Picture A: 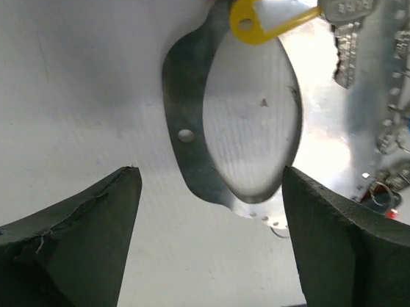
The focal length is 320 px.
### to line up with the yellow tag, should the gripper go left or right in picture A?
right

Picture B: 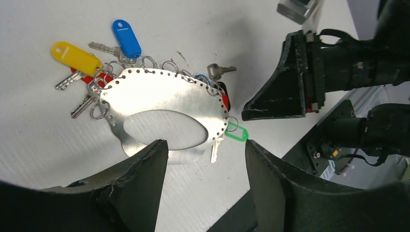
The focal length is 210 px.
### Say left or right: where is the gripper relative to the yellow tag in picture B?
right

